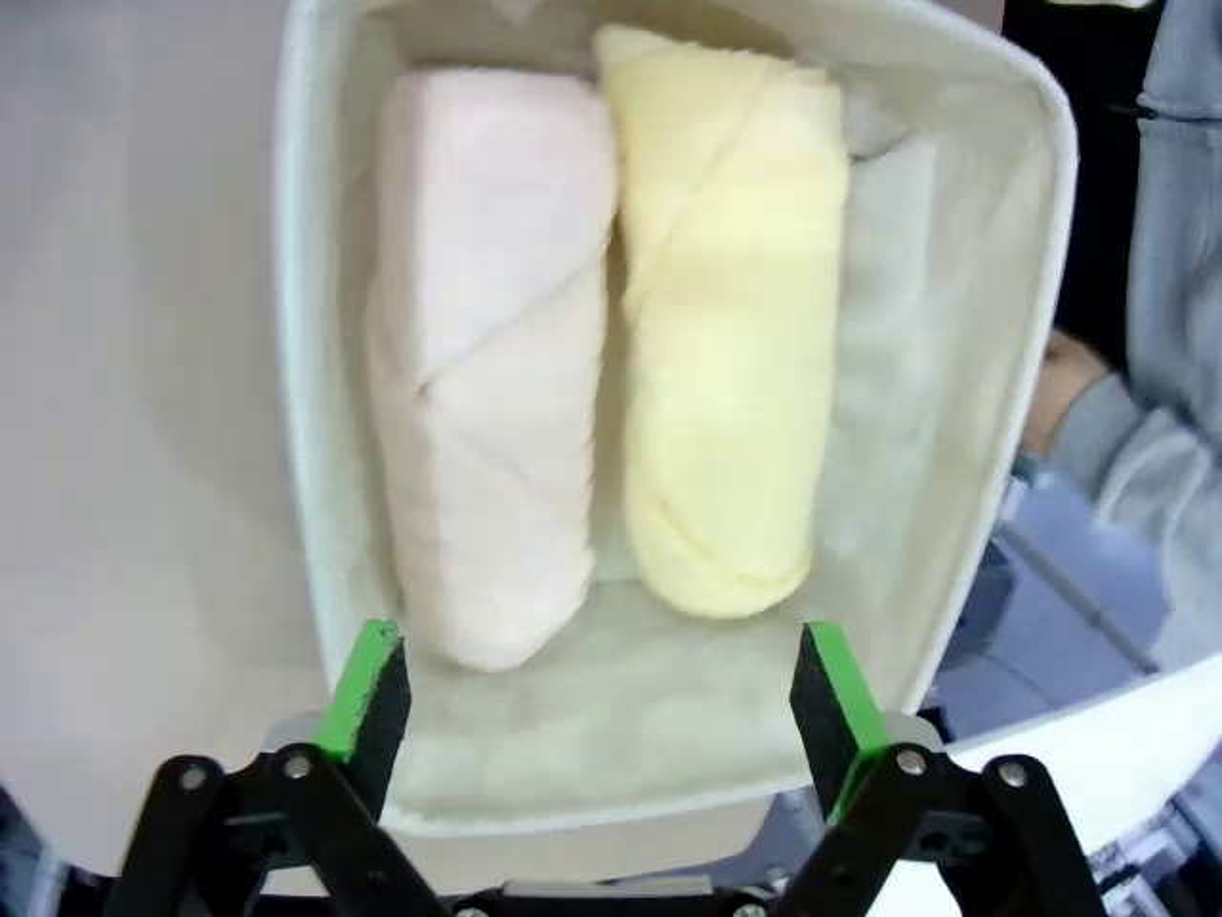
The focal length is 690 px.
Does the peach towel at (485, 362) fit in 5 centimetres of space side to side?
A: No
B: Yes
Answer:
A: No
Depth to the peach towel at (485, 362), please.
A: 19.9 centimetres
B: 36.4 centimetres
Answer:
A: 19.9 centimetres
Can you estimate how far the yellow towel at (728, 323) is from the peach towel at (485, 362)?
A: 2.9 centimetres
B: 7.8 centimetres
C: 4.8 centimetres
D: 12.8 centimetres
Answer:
B: 7.8 centimetres
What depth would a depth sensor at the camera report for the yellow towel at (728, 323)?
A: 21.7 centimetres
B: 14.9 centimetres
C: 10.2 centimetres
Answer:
A: 21.7 centimetres
